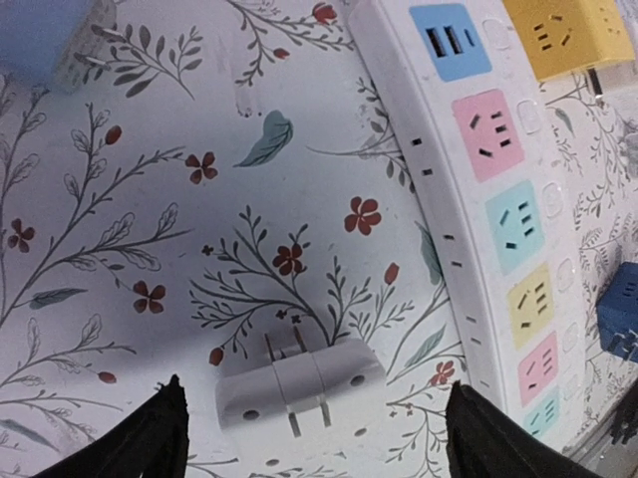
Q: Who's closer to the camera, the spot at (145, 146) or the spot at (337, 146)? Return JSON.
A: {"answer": "spot at (145, 146)"}
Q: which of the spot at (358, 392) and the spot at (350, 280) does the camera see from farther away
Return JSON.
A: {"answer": "spot at (350, 280)"}
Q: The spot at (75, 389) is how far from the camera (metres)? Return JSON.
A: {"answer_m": 0.111}
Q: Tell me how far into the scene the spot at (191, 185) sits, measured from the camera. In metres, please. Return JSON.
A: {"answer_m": 0.122}
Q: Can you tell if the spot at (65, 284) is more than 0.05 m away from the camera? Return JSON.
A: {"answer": true}
